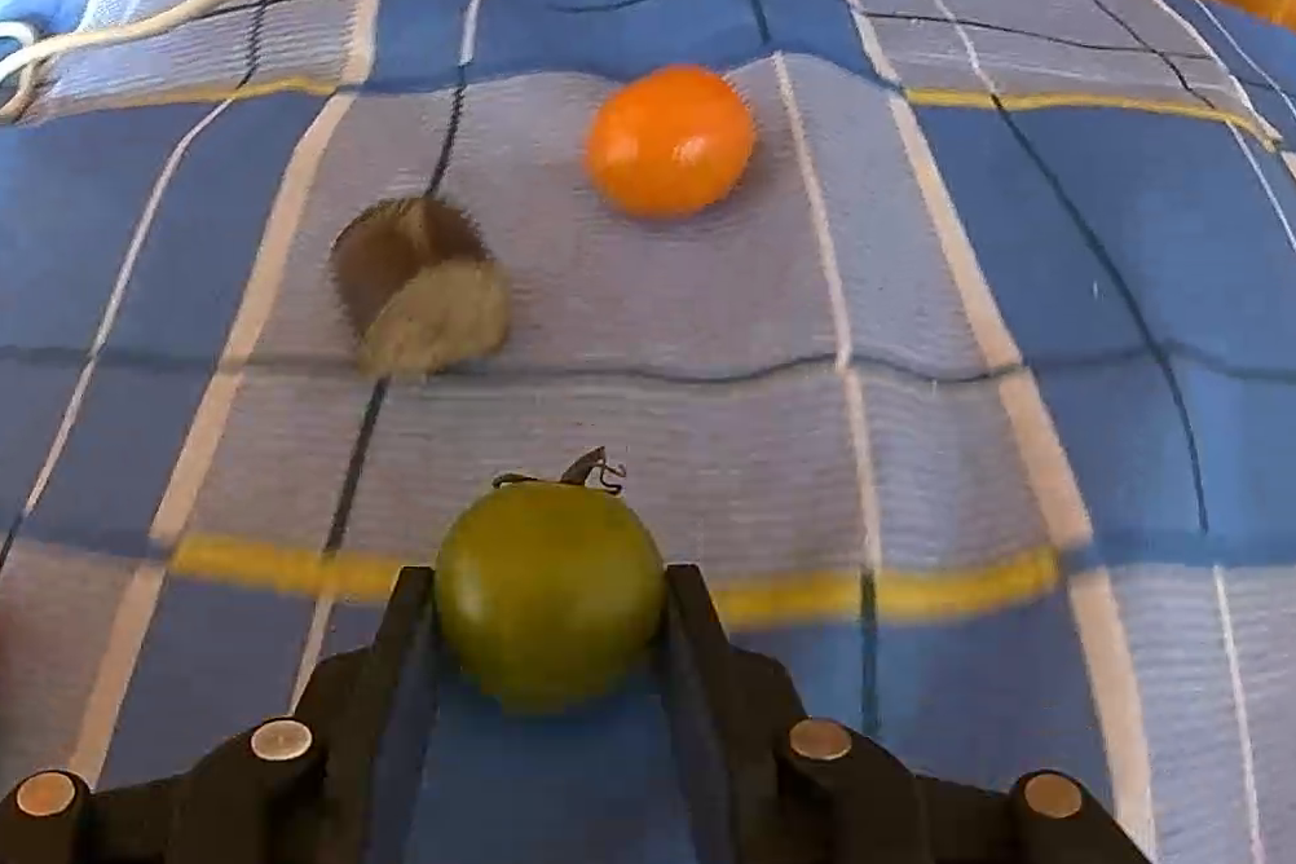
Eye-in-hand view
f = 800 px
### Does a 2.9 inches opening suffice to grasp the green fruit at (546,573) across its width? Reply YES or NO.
YES.

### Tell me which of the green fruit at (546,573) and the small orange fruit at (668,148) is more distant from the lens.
small orange fruit

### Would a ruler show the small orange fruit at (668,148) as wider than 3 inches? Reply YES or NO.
NO.

